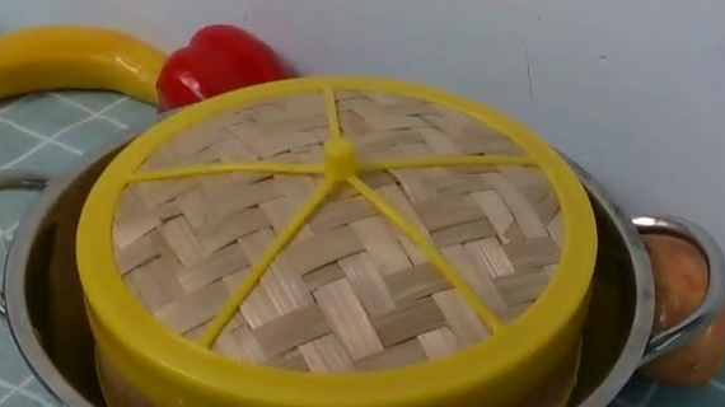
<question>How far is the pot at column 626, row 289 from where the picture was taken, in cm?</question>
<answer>51.2 centimetres</answer>
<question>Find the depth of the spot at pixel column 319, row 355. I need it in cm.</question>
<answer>43.7 centimetres</answer>
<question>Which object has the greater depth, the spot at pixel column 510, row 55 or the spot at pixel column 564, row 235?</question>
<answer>the spot at pixel column 510, row 55</answer>
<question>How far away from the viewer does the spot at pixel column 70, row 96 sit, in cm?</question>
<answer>77.7 centimetres</answer>
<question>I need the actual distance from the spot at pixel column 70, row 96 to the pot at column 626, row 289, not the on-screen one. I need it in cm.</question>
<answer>42.3 centimetres</answer>
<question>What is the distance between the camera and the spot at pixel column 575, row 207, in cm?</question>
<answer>50.9 centimetres</answer>
